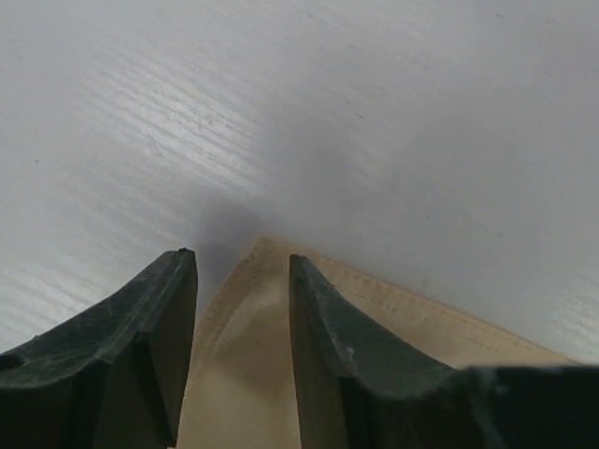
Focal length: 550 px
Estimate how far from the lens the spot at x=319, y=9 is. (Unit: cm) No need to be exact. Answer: 16 cm.
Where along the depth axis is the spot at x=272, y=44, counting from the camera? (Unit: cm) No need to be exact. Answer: 16 cm.
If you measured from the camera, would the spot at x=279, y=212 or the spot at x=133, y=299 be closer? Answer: The spot at x=133, y=299.
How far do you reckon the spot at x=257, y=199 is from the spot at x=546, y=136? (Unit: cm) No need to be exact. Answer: 9 cm.
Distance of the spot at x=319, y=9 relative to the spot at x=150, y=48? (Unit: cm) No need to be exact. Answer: 5 cm.
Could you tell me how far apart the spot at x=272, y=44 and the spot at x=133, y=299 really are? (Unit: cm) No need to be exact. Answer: 9 cm.
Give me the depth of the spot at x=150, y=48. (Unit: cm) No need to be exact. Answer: 16 cm.
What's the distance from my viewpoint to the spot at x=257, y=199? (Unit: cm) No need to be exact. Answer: 16 cm.
